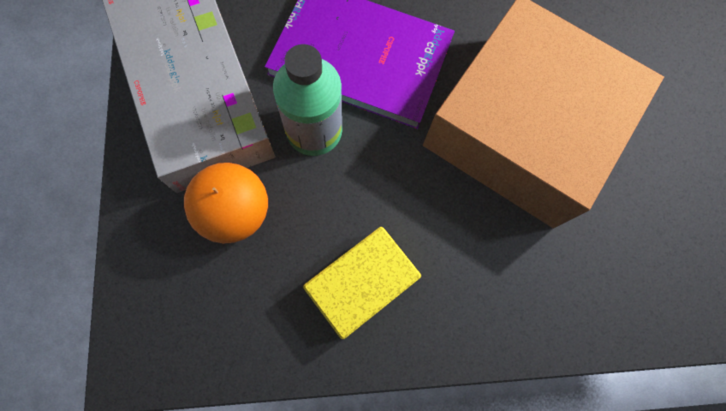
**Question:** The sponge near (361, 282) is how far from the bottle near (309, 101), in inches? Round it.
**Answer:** 7 inches

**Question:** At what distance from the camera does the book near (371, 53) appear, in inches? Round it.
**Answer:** 20 inches

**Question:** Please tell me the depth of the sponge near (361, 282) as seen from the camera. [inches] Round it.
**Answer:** 17 inches

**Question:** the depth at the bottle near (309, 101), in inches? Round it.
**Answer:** 16 inches

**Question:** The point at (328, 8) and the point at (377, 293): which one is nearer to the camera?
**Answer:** the point at (377, 293)

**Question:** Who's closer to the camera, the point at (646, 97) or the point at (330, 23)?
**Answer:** the point at (646, 97)

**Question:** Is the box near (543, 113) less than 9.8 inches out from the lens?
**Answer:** no

